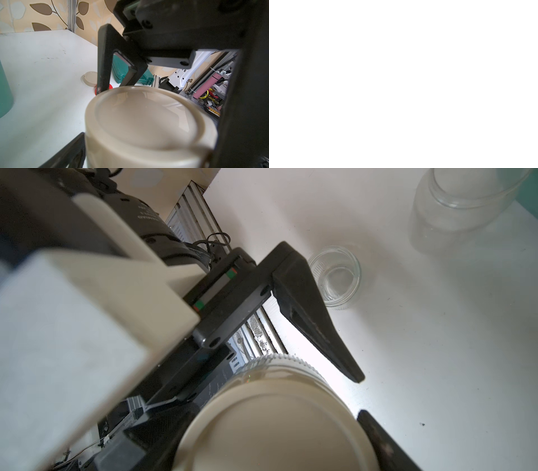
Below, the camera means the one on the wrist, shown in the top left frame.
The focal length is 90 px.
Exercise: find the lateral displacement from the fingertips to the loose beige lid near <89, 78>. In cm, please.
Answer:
left by 18.9
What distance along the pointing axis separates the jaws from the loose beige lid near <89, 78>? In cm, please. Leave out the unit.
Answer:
30.4
